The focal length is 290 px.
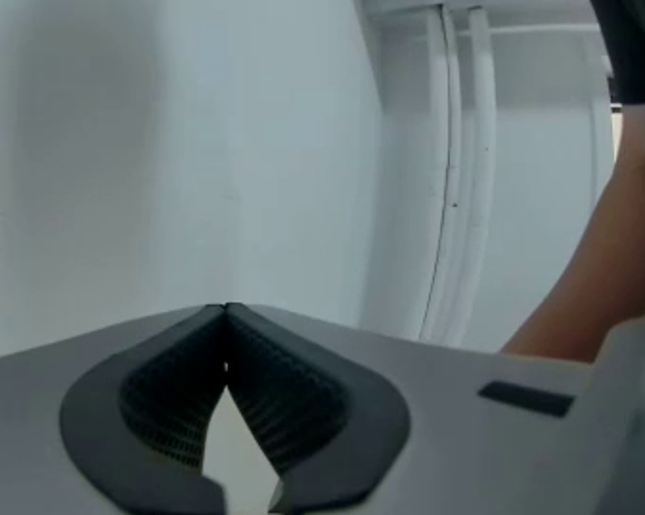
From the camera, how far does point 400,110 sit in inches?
59.90

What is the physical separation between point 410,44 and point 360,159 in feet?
2.79

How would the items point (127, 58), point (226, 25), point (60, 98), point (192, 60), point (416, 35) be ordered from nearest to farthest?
point (60, 98) → point (127, 58) → point (192, 60) → point (226, 25) → point (416, 35)

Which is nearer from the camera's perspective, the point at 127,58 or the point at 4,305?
the point at 4,305

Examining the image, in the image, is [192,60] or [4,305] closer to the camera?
[4,305]

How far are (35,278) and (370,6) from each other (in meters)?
1.62

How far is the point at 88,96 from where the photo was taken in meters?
0.24

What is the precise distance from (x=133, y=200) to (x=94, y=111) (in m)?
0.14

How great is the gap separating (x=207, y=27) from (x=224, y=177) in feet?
0.96

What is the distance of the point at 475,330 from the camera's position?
5.250ft

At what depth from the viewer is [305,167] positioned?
31.73 inches

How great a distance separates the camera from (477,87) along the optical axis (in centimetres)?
117.0

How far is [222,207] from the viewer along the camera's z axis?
0.53m

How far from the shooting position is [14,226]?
208 millimetres

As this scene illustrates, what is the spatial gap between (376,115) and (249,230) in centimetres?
111.6

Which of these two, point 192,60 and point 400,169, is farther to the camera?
point 400,169

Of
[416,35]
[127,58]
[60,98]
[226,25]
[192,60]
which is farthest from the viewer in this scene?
[416,35]

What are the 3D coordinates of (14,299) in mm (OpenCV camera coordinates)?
(-347, 79, 225)

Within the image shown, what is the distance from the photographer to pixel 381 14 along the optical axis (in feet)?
3.86

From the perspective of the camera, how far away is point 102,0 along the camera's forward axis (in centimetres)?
20.6

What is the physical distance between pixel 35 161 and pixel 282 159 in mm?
554

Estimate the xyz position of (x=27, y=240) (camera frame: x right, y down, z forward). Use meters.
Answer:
(-0.334, 0.003, 0.227)

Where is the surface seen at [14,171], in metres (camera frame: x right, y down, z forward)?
(-0.333, -0.075, 0.191)
